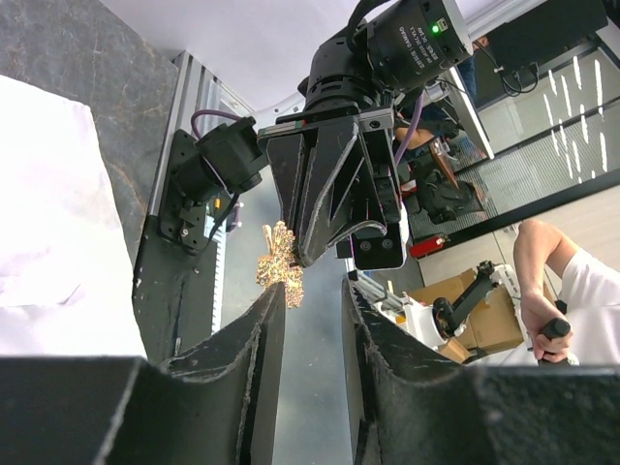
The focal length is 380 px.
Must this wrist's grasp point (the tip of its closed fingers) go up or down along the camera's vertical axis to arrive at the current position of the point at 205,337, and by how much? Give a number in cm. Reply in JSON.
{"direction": "down", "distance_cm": 11.6}

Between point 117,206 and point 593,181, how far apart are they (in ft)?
13.833

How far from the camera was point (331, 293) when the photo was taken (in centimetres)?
81.3

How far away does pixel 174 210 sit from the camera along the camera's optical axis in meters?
0.521

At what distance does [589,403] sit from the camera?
0.031 meters

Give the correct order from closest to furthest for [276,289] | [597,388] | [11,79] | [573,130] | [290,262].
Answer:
[597,388] < [276,289] < [290,262] < [11,79] < [573,130]

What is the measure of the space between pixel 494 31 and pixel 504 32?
2.1cm

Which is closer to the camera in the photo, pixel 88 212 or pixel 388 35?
pixel 388 35

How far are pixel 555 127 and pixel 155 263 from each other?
442.9 cm

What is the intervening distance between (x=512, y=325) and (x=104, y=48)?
321.1 centimetres

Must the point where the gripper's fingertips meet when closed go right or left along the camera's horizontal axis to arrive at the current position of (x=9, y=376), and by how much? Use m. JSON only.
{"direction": "left", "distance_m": 0.025}

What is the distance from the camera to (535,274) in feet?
2.868

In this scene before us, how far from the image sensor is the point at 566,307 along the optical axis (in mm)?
1032

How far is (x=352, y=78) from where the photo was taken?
264mm

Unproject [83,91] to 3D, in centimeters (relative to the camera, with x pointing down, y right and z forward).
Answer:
(-18.3, -29.7, 48.2)

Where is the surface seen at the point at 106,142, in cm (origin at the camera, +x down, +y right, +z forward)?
(-11.6, -26.8, 48.1)

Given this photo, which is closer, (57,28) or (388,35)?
(388,35)

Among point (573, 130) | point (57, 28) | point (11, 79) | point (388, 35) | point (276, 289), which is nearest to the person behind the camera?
point (276, 289)

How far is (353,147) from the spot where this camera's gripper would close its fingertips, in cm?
9.3

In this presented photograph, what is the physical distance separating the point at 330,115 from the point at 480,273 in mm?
1058

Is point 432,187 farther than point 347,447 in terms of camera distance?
Yes

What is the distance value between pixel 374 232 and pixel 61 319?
0.297m

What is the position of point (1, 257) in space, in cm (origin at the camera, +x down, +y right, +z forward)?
(2.1, -27.9, 33.3)

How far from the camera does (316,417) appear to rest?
24.04 inches

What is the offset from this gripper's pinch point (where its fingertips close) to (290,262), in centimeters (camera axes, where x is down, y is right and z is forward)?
(-0.6, -0.9, 1.6)

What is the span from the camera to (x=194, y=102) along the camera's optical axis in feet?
2.204

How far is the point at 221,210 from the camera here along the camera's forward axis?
61.4 centimetres
